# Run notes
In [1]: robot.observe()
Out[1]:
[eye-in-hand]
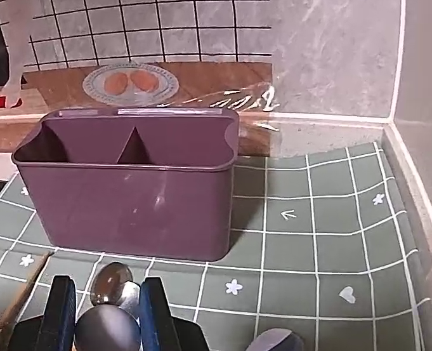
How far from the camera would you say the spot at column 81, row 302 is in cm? The spot at column 81, row 302 is at a depth of 31.0 centimeters.
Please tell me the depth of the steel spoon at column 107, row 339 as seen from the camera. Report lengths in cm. Along the camera's viewing axis, the steel spoon at column 107, row 339 is 10.2 centimeters out.
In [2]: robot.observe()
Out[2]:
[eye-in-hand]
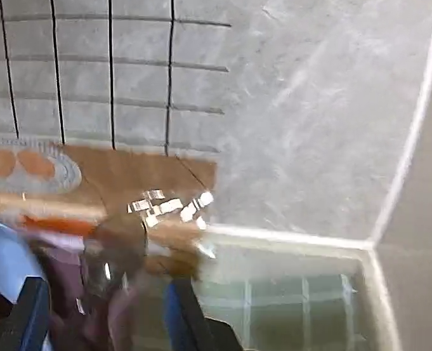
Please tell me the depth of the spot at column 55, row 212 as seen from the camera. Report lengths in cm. The photo places the spot at column 55, row 212 at a depth of 31.8 centimeters.
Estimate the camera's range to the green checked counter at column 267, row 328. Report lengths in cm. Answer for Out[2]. Along the camera's viewing axis, the green checked counter at column 267, row 328 is 30.0 centimeters out.
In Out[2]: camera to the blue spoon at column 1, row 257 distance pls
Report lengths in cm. The camera sees the blue spoon at column 1, row 257 at a depth of 18.5 centimeters.
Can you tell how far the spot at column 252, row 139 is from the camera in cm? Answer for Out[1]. By my estimate, the spot at column 252, row 139 is 45.9 centimeters from the camera.
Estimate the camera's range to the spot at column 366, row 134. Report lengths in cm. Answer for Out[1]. The spot at column 366, row 134 sits 43.7 centimeters from the camera.
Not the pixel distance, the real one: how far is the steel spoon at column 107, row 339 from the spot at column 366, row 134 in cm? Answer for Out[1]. Taking depth into account, the steel spoon at column 107, row 339 and the spot at column 366, row 134 are 40.6 centimeters apart.
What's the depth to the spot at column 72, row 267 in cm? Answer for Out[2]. From the lens, the spot at column 72, row 267 is about 20.7 centimeters away.
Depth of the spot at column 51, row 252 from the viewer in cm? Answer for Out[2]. Measured from the camera, the spot at column 51, row 252 is 20.8 centimeters away.
